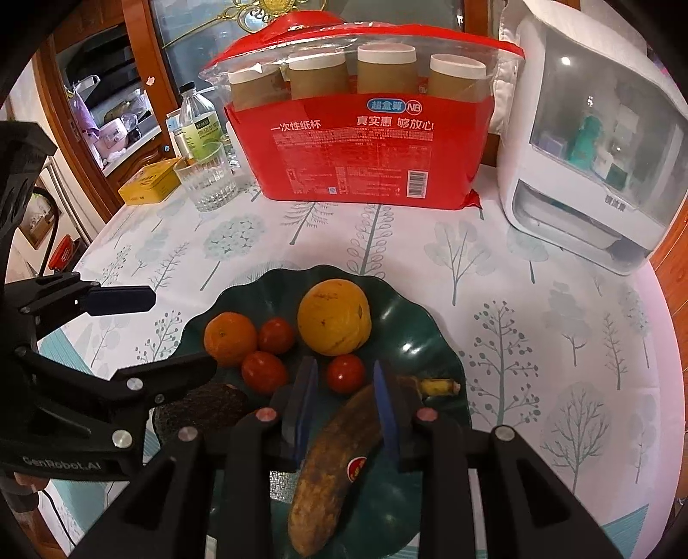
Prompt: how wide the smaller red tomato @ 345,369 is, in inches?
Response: 1.0

